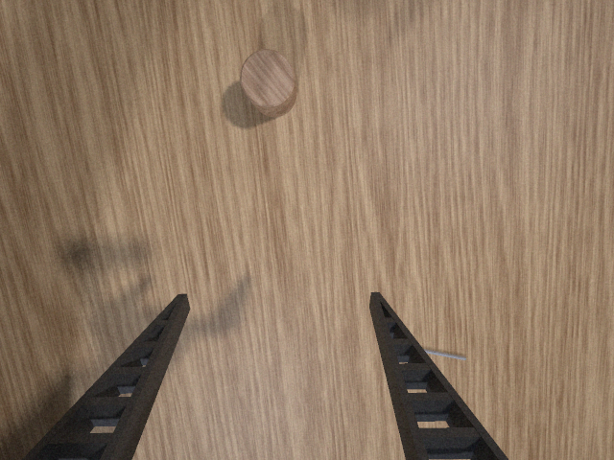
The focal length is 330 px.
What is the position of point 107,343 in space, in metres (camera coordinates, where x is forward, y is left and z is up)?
(0.324, 0.192, -0.110)

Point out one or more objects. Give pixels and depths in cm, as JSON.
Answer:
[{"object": "cylinder", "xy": [269, 82], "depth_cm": 23.3}]

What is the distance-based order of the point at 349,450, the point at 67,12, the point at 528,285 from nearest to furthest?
1. the point at 67,12
2. the point at 528,285
3. the point at 349,450

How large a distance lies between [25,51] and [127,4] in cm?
9.4

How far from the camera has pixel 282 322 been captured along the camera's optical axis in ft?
1.05

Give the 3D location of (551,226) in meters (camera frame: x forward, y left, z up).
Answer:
(0.303, -0.221, 0.003)

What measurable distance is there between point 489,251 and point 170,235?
29.2 centimetres

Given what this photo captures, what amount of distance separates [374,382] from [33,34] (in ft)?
1.41

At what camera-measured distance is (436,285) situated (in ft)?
1.03

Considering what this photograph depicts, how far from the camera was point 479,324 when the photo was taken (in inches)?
12.60

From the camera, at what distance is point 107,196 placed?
0.30 metres

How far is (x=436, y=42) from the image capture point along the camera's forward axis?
0.901ft

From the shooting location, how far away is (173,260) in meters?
0.31

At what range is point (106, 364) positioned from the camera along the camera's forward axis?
32.8 centimetres

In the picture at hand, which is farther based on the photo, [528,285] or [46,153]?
[528,285]

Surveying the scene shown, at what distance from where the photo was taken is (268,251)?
0.31 m

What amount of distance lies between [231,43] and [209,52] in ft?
0.06

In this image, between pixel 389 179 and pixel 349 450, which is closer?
pixel 389 179
